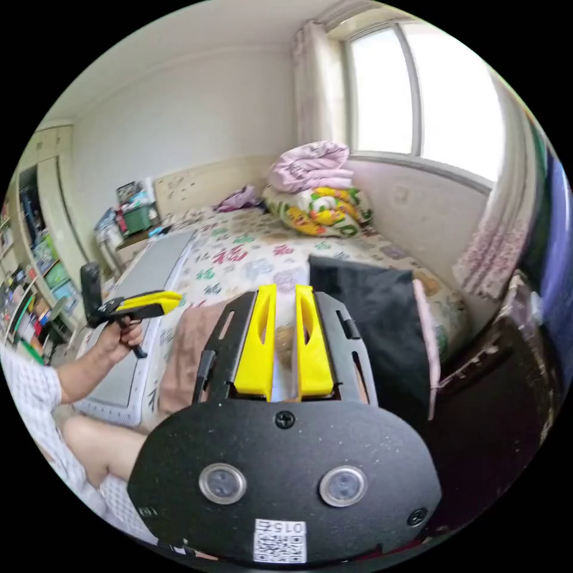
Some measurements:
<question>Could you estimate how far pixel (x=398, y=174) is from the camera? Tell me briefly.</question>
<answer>Close to 29.0 inches.</answer>
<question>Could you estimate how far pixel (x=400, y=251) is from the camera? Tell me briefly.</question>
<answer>Close to 36.2 inches.</answer>
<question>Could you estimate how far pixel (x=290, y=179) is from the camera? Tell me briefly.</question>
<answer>Close to 31.6 inches.</answer>
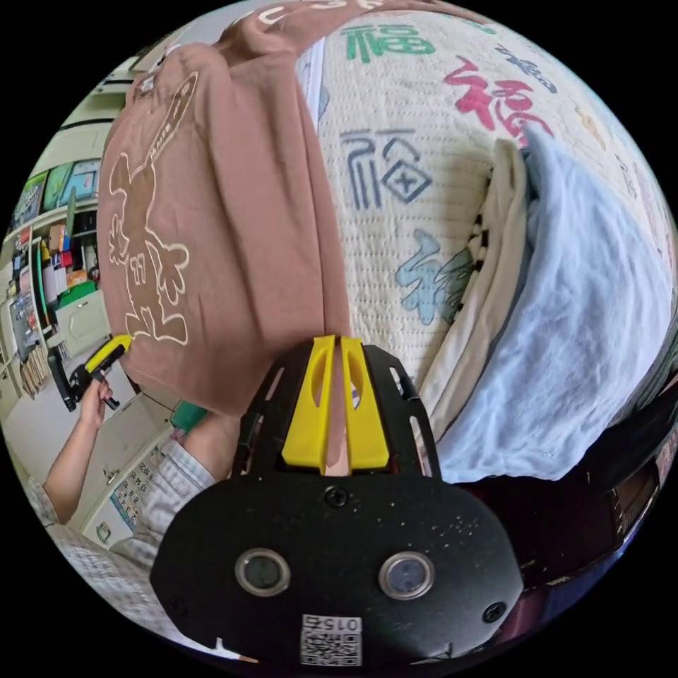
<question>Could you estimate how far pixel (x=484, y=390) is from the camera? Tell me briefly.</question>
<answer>Close to 5.2 inches.</answer>
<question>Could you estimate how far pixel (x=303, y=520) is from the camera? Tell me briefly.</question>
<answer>Close to 1.5 inches.</answer>
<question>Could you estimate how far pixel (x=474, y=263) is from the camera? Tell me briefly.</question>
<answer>Close to 4.6 inches.</answer>
